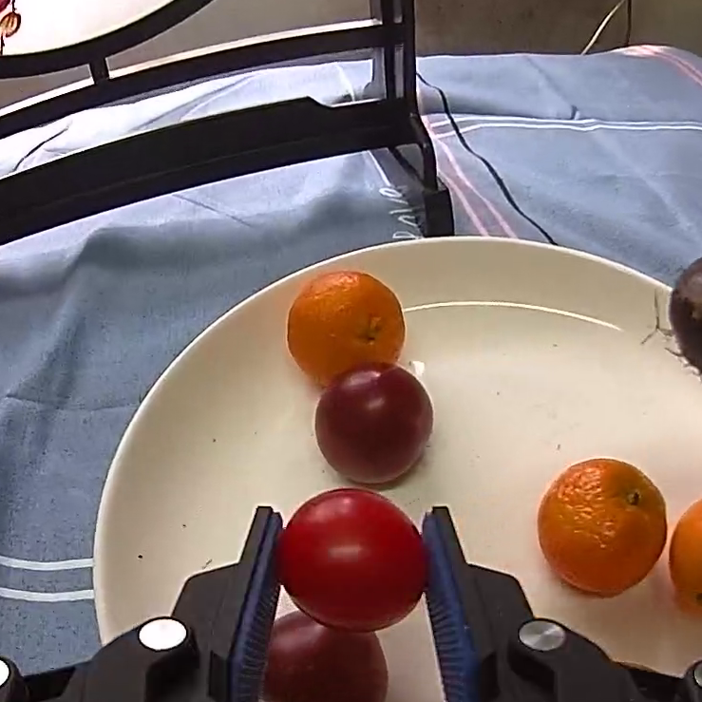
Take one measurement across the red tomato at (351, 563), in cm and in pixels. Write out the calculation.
Physical size ≈ 2.8 cm
Edge pixels: (351, 489), (351, 630)
Size in the image = 630 - 489 = 141 px
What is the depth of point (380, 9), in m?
0.284
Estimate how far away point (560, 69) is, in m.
0.500
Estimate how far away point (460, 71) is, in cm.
49.2
